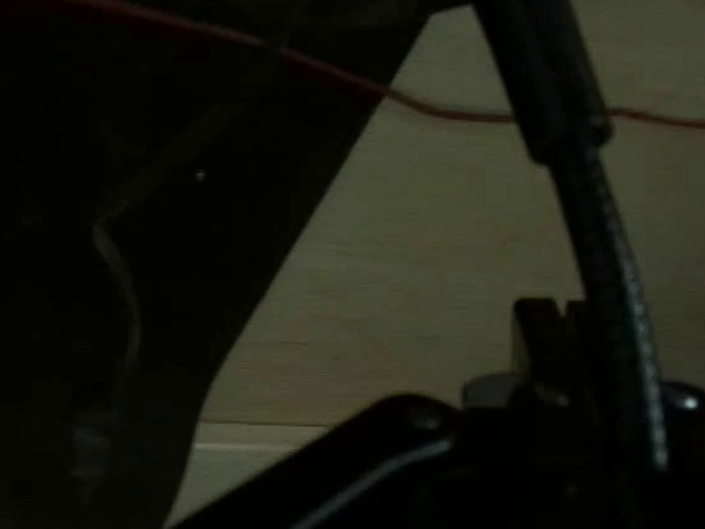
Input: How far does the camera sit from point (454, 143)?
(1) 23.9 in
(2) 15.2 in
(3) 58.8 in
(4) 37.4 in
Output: (2)
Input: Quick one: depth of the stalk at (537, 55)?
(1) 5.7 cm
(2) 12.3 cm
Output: (2)
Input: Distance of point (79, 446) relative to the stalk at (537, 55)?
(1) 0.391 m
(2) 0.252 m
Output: (1)
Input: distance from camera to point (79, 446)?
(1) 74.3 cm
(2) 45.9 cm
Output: (2)
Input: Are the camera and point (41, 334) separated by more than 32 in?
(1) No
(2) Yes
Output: (1)
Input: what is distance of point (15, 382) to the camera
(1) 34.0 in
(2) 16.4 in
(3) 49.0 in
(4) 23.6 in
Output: (2)
